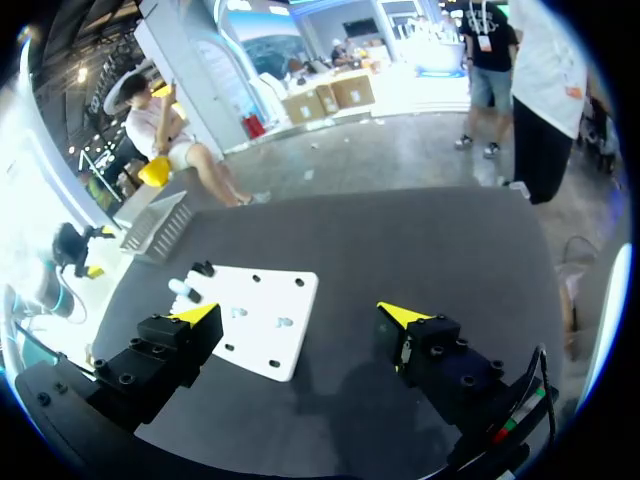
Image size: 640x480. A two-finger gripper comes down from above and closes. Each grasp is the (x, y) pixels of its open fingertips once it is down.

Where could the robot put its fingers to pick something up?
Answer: [[181, 302], [191, 283]]

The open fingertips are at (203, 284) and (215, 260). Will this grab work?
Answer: Yes

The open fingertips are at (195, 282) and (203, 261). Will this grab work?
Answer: Yes

